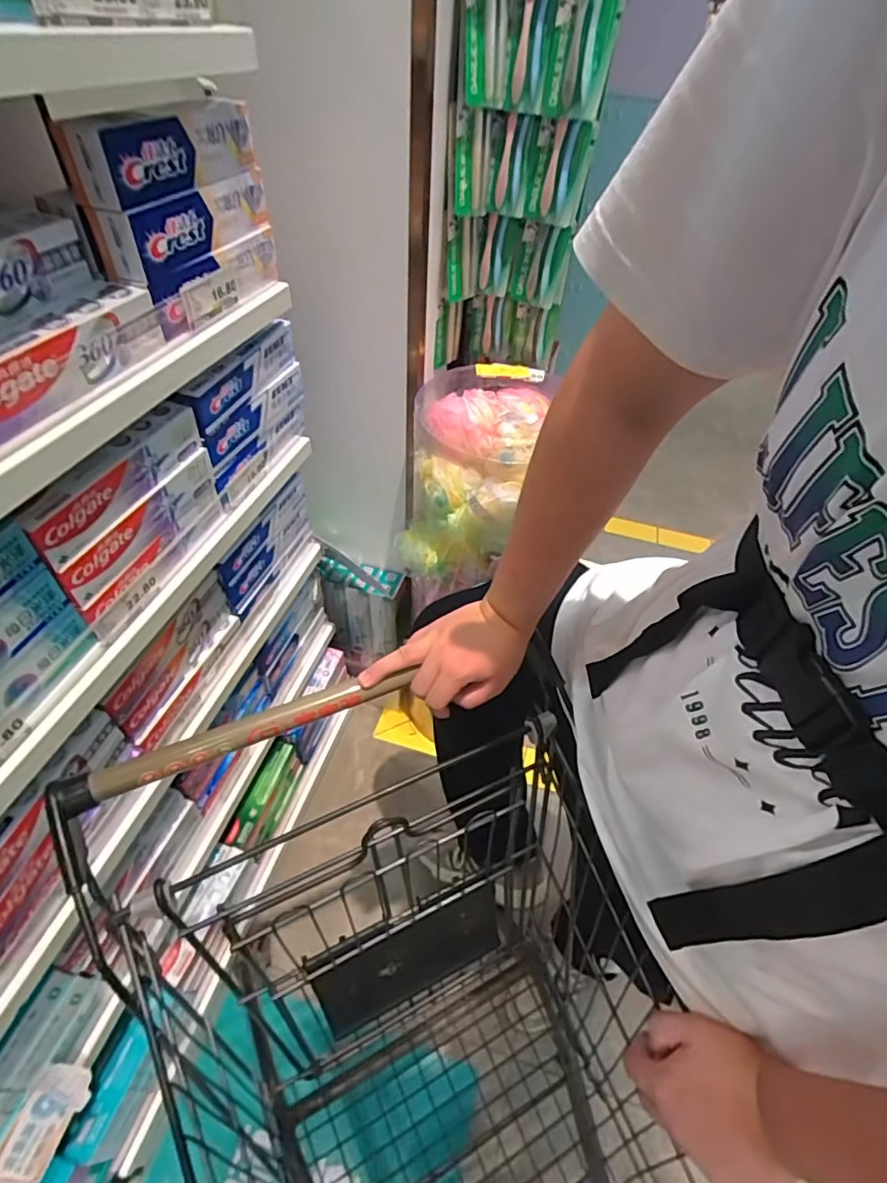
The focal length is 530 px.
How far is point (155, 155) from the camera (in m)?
0.494
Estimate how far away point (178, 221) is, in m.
0.539
